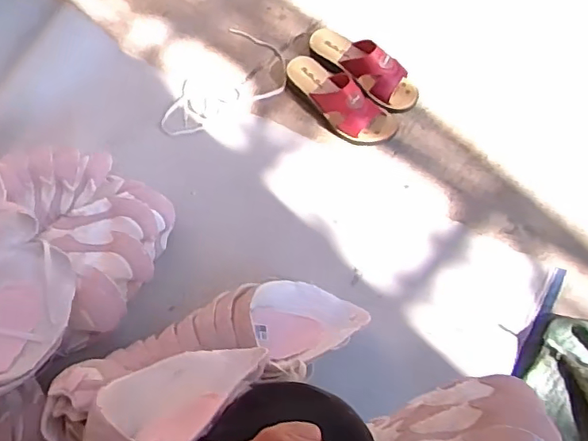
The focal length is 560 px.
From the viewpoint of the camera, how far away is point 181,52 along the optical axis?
1.070m

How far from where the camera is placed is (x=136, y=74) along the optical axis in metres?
1.026

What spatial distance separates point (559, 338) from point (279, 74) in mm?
674

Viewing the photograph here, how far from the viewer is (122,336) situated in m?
0.855

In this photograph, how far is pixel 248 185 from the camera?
0.956m

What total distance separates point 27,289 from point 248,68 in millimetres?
590

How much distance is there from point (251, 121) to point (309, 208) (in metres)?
0.194

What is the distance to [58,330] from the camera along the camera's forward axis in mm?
683

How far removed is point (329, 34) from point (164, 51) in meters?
0.321

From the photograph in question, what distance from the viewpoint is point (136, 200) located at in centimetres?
83.1

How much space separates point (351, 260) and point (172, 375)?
1.328ft

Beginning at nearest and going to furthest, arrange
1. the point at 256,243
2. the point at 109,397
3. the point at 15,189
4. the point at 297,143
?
the point at 109,397 < the point at 15,189 < the point at 256,243 < the point at 297,143

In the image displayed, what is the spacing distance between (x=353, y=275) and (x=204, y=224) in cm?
26.1

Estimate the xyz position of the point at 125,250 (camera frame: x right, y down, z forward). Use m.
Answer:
(-0.241, 0.043, 0.789)

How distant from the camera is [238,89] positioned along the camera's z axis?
105.2cm

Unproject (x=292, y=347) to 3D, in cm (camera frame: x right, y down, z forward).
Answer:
(-0.3, 18.5, 81.5)

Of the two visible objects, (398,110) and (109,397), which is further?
(398,110)

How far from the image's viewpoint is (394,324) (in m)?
0.870

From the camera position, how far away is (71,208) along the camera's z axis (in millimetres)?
819

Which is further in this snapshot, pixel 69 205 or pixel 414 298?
pixel 414 298

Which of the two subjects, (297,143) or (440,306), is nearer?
(440,306)

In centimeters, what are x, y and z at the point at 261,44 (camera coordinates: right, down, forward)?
(-6.5, -34.7, 110.1)

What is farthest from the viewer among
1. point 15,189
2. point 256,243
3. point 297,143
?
point 297,143
